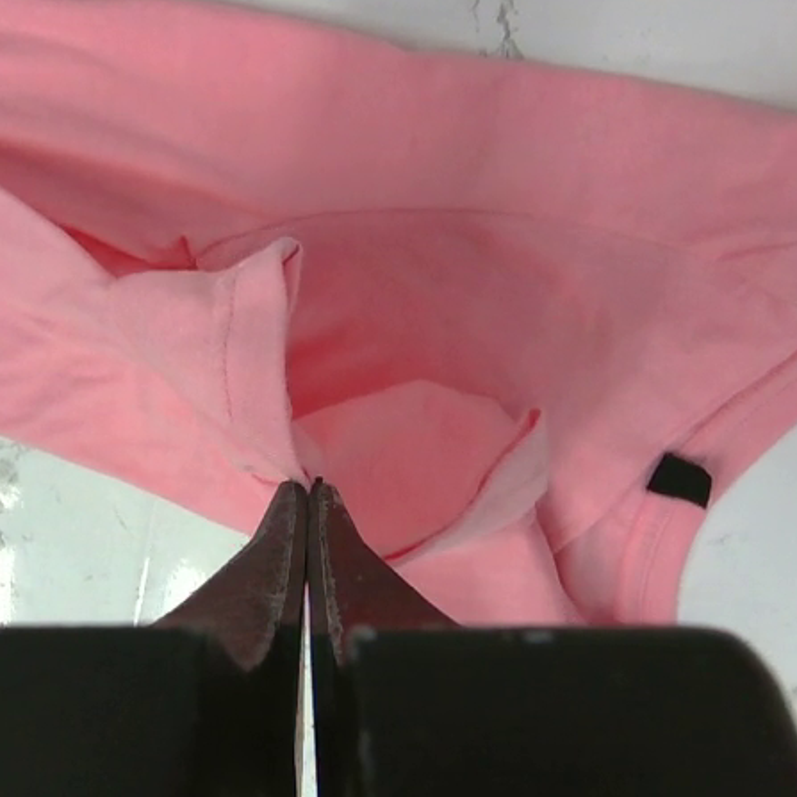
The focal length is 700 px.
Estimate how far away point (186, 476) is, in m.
0.307
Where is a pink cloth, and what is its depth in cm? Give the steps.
Pixel: (216, 254)
Opposite edges: (254, 524), (345, 32)
Size in the image = sqrt((345 - 254)**2 + (524 - 32)**2) = 500 px
Actual size ~ 19.7 cm
Depth = focal length * actual size / size in the image = 700 * 19.7 / 500 = 27.6 cm
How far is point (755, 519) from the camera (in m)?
0.258
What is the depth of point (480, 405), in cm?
26.0
